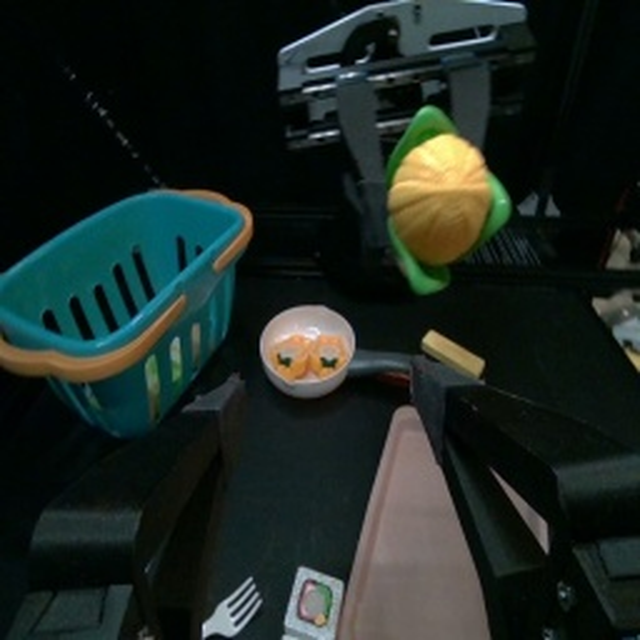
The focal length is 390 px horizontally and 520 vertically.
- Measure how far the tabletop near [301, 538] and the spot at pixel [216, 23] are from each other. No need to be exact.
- Roughly 58 cm.
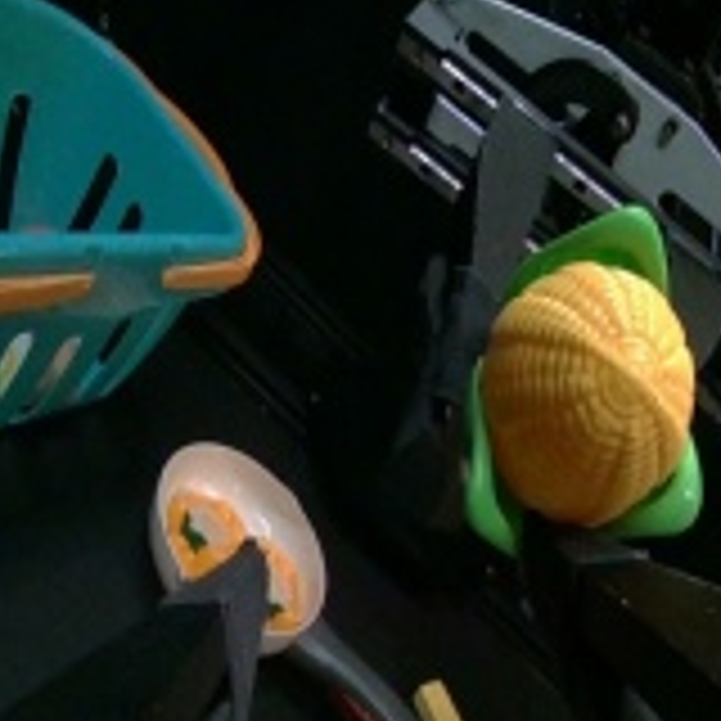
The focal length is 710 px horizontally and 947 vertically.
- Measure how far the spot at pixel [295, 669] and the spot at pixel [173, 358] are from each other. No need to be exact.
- Roughly 21 cm.
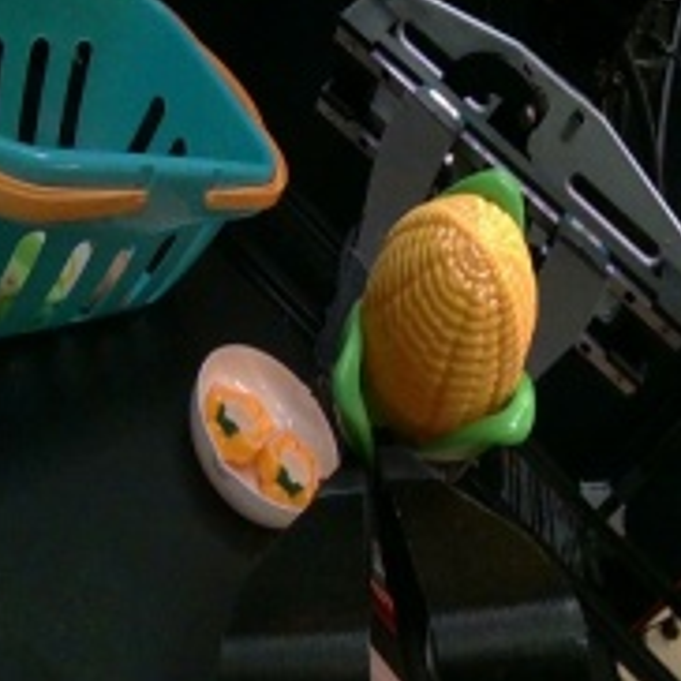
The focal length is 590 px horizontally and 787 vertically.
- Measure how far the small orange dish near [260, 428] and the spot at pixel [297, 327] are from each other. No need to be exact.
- Roughly 14 cm.
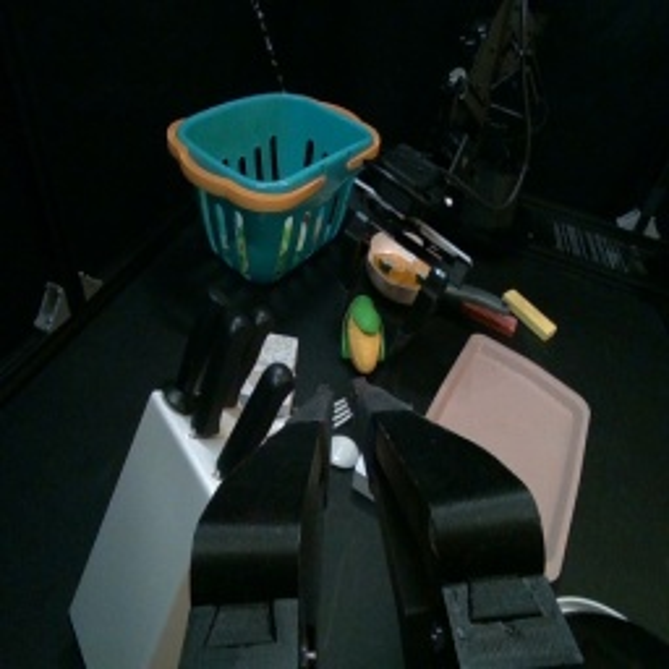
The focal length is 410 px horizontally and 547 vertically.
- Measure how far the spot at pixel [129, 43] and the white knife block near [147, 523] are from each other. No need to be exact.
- Roughly 43 cm.
